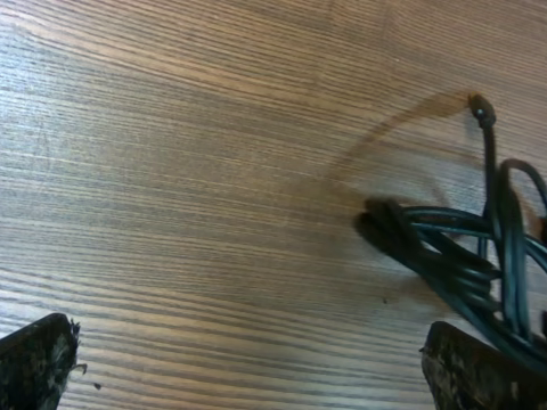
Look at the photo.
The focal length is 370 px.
Measure how far the point at 163,261 and the point at 164,153 are from each other.
[A] 6 cm
[B] 3 cm
-> A
Give me the range from the camera to the point at 164,153.
[A] 21 cm
[B] 43 cm
-> A
Tell me the distance from the viewpoint to the point at 222,223.
[A] 15 cm
[B] 46 cm
[C] 32 cm
[D] 22 cm
-> D
Between the point at 305,180 and the point at 479,111, what's the distance?
[A] 26 cm
[B] 13 cm
-> B
Let me know the depth of the point at 57,55.
[A] 27 cm
[B] 19 cm
-> B
